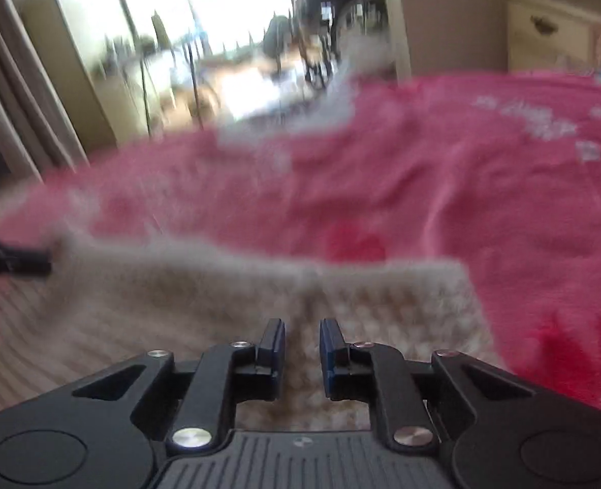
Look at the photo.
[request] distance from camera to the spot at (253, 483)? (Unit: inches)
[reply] 1.8
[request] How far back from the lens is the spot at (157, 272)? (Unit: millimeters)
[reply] 224
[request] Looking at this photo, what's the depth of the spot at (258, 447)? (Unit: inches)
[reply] 2.2
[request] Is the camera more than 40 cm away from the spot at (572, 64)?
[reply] yes
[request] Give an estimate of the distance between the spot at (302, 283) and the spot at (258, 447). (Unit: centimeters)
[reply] 14.4
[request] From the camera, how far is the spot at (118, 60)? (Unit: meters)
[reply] 1.648
